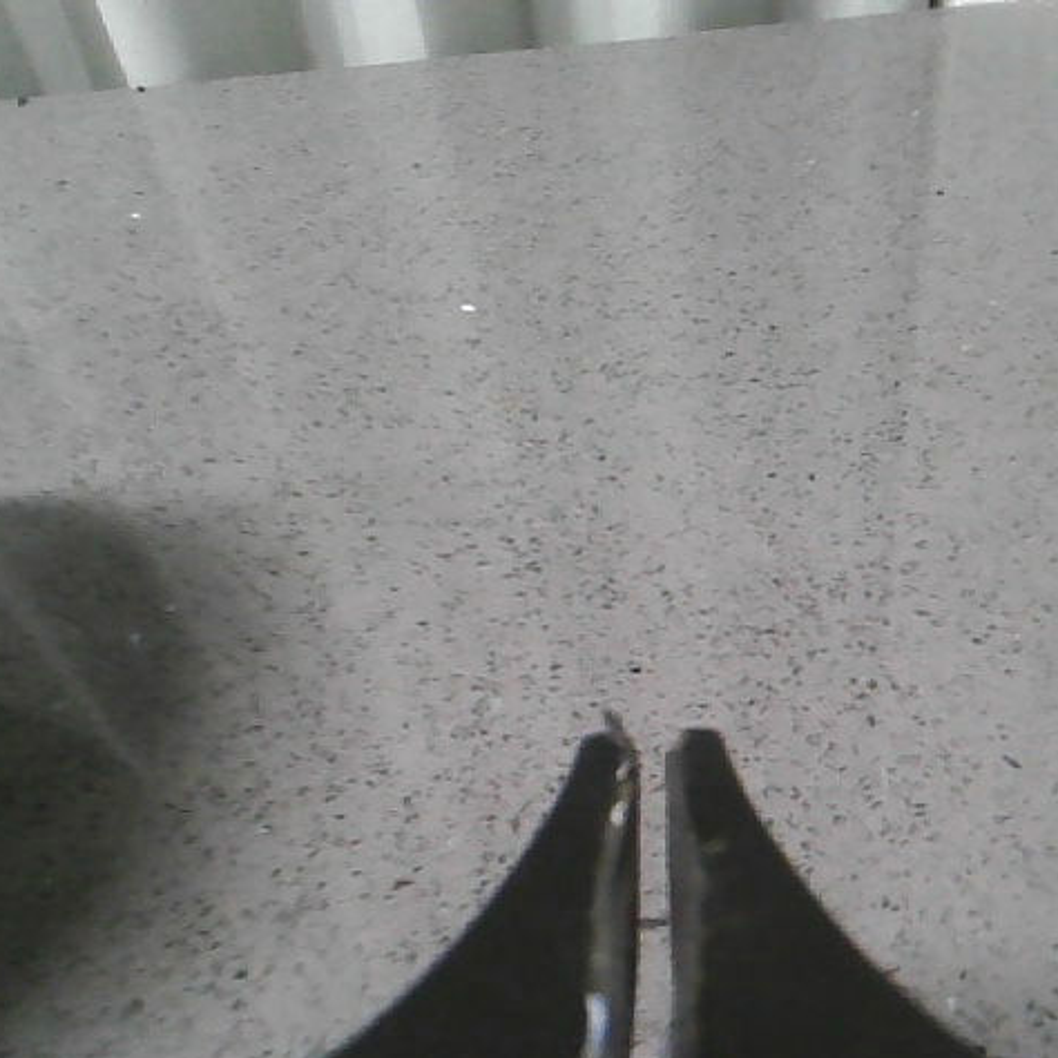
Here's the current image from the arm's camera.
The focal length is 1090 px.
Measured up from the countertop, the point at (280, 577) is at 0 mm.
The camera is 212 mm above the countertop.
